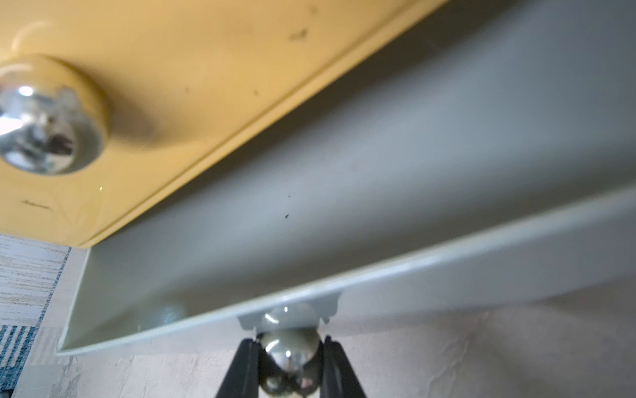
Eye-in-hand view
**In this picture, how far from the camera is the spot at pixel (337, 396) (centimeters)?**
Approx. 7.2 centimeters

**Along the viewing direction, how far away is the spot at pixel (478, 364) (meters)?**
Approx. 0.117 meters

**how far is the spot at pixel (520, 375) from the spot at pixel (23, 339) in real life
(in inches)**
Approx. 30.6 inches

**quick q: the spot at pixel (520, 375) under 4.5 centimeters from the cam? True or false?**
False

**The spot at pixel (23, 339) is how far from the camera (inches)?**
Approx. 20.0 inches

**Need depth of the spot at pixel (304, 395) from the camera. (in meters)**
Approx. 0.085 meters

